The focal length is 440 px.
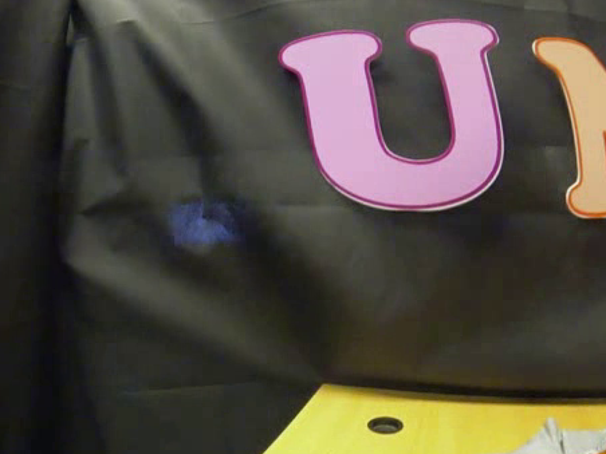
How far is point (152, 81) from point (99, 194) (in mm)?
244

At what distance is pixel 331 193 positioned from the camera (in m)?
0.65

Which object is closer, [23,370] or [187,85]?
[23,370]

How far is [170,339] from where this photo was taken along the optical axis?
637 mm

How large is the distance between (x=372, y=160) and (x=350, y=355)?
1.142ft

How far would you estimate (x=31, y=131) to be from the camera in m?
0.53

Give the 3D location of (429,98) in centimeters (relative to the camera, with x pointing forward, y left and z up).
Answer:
(60.4, -20.2, 21.8)

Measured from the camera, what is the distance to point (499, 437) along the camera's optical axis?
0.48 metres

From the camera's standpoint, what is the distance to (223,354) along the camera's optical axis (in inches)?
25.75

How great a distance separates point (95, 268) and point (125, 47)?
451mm

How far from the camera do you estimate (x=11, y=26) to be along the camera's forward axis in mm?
483

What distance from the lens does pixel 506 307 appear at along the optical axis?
24.08 inches

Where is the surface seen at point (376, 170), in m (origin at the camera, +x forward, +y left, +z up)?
(0.634, -0.112, 0.095)

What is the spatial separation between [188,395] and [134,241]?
0.995 feet

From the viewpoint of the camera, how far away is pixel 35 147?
1.765 ft

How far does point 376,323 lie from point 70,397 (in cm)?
52.3

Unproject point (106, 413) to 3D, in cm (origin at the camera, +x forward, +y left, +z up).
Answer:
(60.6, 31.9, -36.1)

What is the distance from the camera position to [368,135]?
629 mm

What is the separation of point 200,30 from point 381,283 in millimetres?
552

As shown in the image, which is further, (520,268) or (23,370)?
(520,268)
